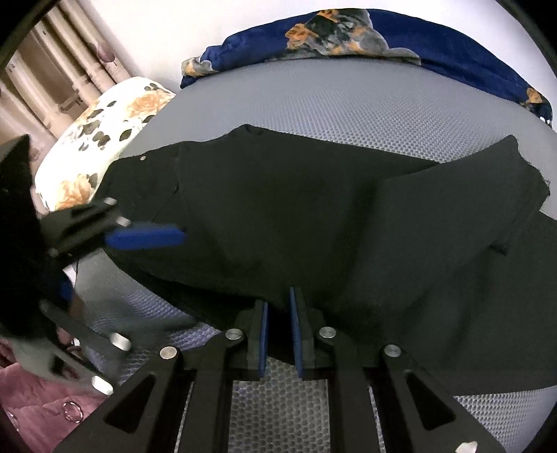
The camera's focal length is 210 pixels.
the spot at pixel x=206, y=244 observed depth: 18.0 centimeters
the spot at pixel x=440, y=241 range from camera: 12.4 centimeters
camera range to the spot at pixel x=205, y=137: 31.4 centimeters
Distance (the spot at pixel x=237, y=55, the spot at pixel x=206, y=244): 52.4 centimeters
